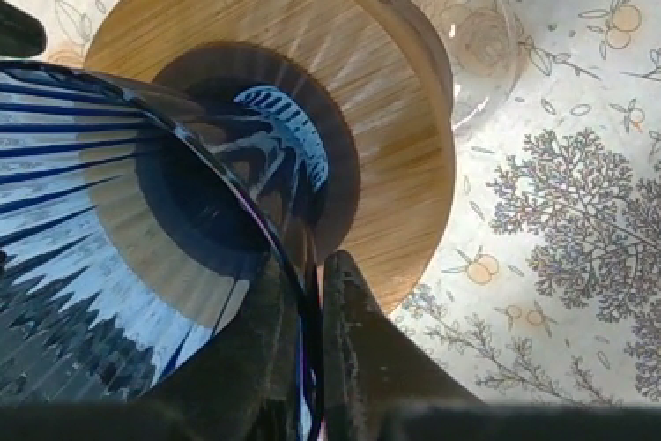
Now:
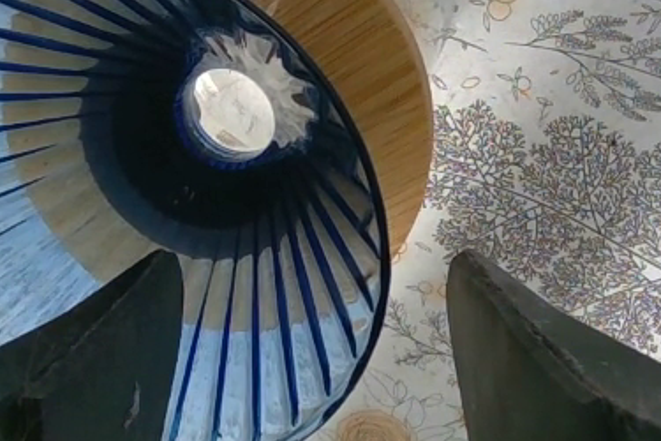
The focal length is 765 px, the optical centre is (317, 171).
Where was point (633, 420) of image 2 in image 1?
on the gripper
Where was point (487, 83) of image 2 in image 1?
[598, 112]
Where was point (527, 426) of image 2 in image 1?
on the gripper
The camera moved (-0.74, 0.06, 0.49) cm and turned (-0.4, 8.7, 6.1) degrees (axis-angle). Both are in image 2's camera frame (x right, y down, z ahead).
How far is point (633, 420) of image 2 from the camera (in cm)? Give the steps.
Same point in image 1: it moves with the camera, so can't triangulate
Depth ≈ 6.5 cm
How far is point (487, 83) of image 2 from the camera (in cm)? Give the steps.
Same point in image 1: (598, 112)
Lens distortion: small
Without the rotation = (598, 112) rotated by (0.4, -8.7, -6.1) degrees = (465, 87)
Shift in x = 465 − 487 = -22 px
Pixels from centre = 465 − 317 = 148 px
Depth = (focal length × move right − pixels from centre × move ahead) / shift = (765 × (-0.74) − 148 × 0.49) / (-22) = (-566.1 − 72.52) / (-22) = -638.62 / (-22) = 29.0 cm
